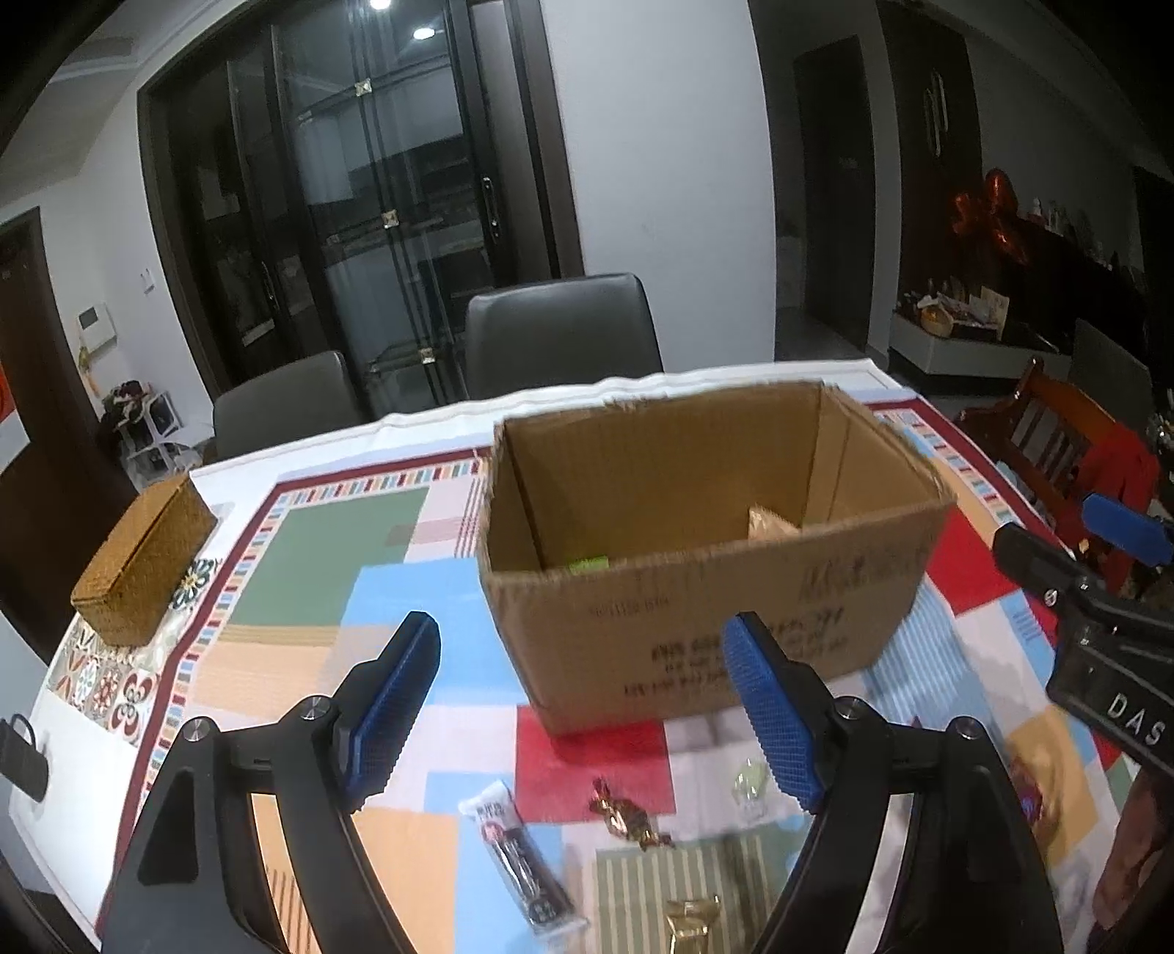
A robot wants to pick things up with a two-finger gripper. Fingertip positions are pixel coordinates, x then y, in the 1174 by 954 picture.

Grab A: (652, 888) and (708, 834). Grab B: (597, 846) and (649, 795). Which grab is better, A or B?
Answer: B

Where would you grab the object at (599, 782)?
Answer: [[596, 845], [647, 793]]

